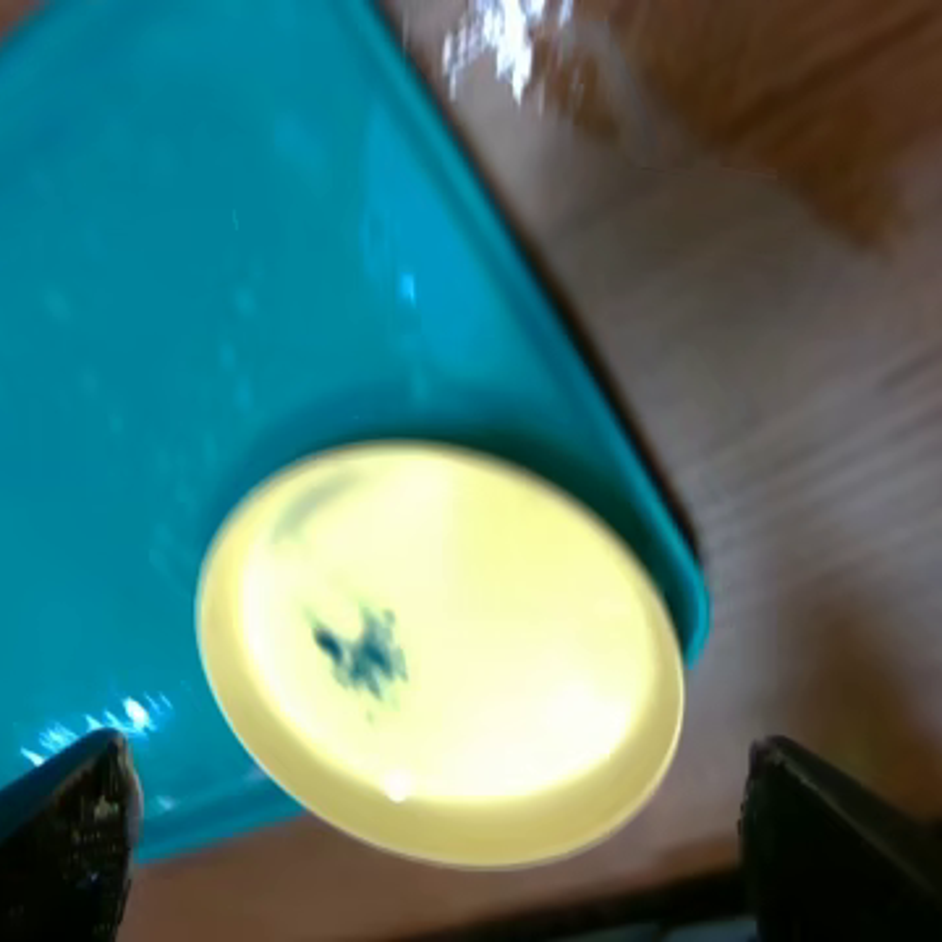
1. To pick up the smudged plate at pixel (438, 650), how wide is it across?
18.9 cm
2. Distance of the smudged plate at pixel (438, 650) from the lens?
33.6 cm
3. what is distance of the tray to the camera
29.4 cm
